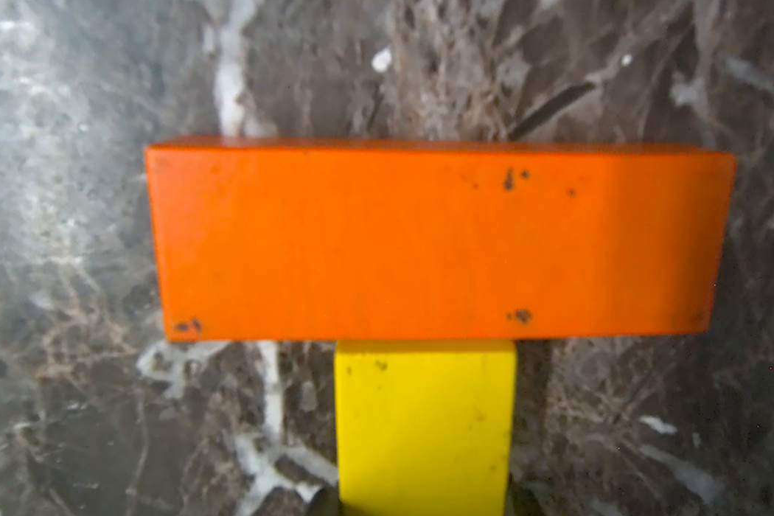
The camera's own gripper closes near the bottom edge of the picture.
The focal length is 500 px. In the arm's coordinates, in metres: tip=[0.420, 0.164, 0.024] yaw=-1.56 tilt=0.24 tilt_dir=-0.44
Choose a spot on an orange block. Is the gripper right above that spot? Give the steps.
Orange block: at (441, 241)
Going straight down, the gripper lands at: (416, 511)
Gap right in the picture ≈ 0.003 m
Gap up in the picture ≈ 0.052 m
Picture right, in the arm's axes = (cos(yaw), sin(yaw)) = (cos(-1.56), sin(-1.56)) = (0.011, -1.000)
Picture up, in the arm's axes = (-sin(yaw), cos(yaw)) = (1.000, 0.011)
Move = gap right × picture right + gap up × picture up = 0.003 × (0.011, -1.000) + 0.052 × (1.000, 0.011) = (0.052, -0.002) m
Target = tip + move = (0.420, 0.164) + (0.052, -0.002) = (0.472, 0.162) m
Length of the move = √(0.052² + (-0.002)²) = 0.052 m
Lined up (within 0.02 m)? 0.052 ≥ 0.02, so no
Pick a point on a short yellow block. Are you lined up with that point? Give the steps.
Short yellow block: at (425, 424)
Going straight down, the gripper lands at: (416, 511)
Gap right in the picture ≈ 0.000 m
Gap up in the picture ≈ 0.022 m
Picture right, in the arm's axes = (cos(yaw), sin(yaw)) = (cos(-1.56), sin(-1.56)) = (0.011, -1.000)
Picture up, in the arm's axes = (-sin(yaw), cos(yaw)) = (1.000, 0.011)
Move = gap right × picture right + gap up × picture up = 0.000 × (0.011, -1.000) + 0.022 × (1.000, 0.011) = (0.022, 0.000) m
Target = tip + move = (0.420, 0.164) + (0.022, 0.000) = (0.442, 0.164) m
Length of the move = √(0.022² + 0.000²) = 0.022 m
Lined up (within 0.02 m)? 0.022 ≥ 0.02, so no
